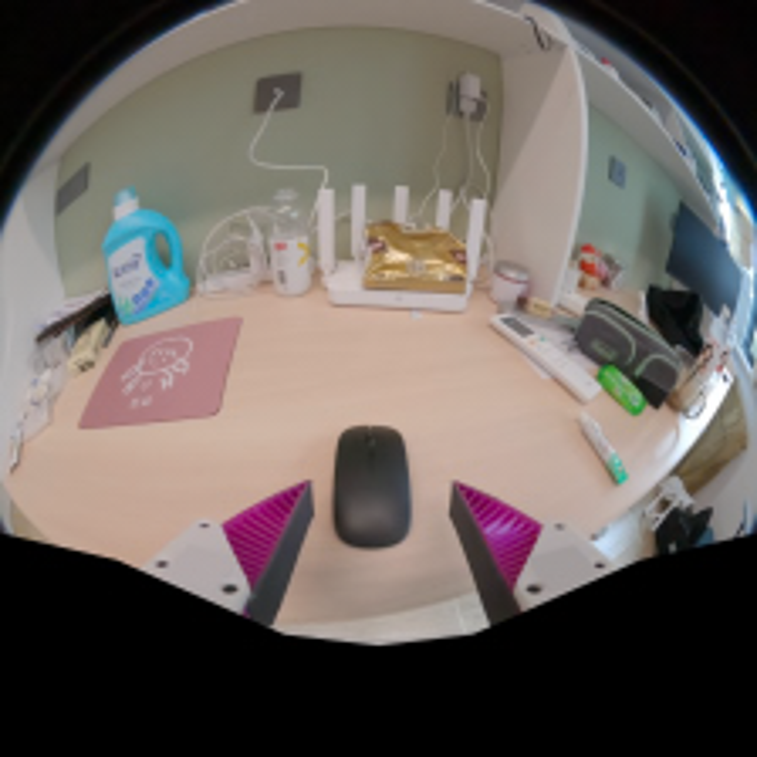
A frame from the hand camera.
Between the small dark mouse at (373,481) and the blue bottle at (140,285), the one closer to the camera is the small dark mouse.
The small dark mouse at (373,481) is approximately two inches in width.
